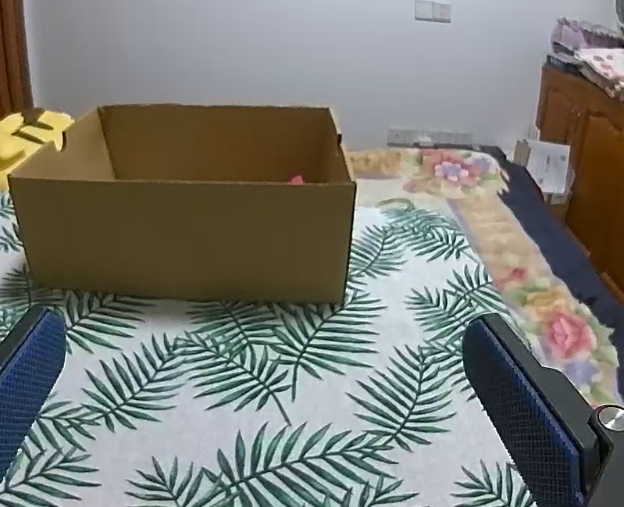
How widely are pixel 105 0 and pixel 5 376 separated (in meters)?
2.292

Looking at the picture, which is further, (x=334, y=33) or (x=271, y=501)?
(x=334, y=33)

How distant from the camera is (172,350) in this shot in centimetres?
38.1

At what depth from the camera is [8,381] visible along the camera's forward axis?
0.266 ft

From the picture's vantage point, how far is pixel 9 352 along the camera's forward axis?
85mm

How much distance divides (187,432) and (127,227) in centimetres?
18.1

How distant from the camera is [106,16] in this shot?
6.184ft

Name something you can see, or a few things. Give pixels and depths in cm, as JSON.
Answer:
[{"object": "floral bedspread", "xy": [535, 281], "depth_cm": 93.3}, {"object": "yellow plush toy", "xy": [8, 144], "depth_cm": 96.9}, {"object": "leaf-print cloth", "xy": [230, 437], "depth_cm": 31.3}, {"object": "open brown cardboard box", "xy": [191, 238], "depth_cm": 39.8}]

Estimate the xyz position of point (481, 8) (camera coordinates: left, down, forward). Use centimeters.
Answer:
(-80.7, -107.7, 189.9)

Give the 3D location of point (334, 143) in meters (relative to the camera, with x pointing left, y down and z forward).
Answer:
(-0.025, -0.115, 0.498)

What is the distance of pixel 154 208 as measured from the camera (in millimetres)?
380

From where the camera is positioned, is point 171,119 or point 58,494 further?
point 171,119

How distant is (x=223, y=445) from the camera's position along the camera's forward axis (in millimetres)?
306

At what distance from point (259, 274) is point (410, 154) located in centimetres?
112.8

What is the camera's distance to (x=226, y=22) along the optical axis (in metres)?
1.928

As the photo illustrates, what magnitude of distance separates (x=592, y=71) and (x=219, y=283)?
1785mm

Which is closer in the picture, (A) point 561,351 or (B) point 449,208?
(A) point 561,351

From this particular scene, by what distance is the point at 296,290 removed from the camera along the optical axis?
1.426ft
